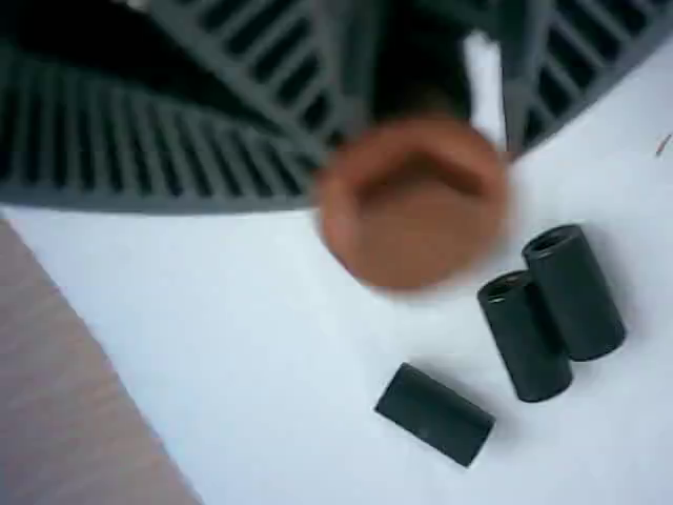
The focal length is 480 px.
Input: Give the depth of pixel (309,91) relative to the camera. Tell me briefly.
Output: The camera depth at pixel (309,91) is 19.3 cm.
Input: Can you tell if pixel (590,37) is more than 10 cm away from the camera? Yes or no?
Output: Yes.
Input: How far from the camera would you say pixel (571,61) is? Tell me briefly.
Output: Pixel (571,61) appears at a camera distance of 19.2 cm.
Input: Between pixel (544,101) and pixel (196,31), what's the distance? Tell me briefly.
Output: From pixel (544,101) to pixel (196,31) it is 14.1 cm.
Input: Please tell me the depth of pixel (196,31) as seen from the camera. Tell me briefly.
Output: Pixel (196,31) sits 19.3 cm from the camera.
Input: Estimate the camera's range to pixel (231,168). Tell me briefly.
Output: Pixel (231,168) has a depth from the camera of 19.5 cm.
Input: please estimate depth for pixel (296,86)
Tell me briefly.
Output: The distance from the camera to pixel (296,86) is 19.4 cm.
